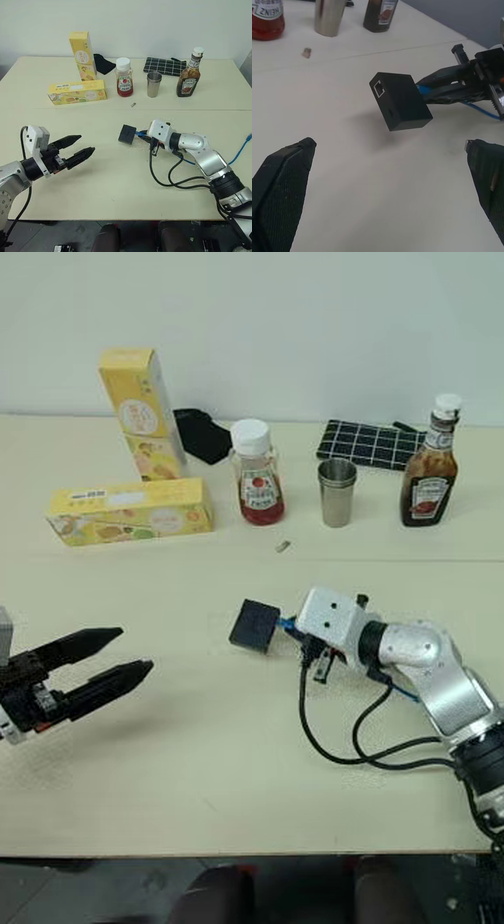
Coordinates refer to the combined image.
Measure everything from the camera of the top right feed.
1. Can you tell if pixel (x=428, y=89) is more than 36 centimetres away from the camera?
No.
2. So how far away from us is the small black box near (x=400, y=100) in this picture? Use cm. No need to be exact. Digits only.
21
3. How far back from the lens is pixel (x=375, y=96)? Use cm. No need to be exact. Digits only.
22
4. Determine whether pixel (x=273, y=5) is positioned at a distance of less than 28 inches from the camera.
Yes.
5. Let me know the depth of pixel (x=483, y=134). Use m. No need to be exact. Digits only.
0.31
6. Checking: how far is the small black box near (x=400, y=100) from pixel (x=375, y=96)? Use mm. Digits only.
26
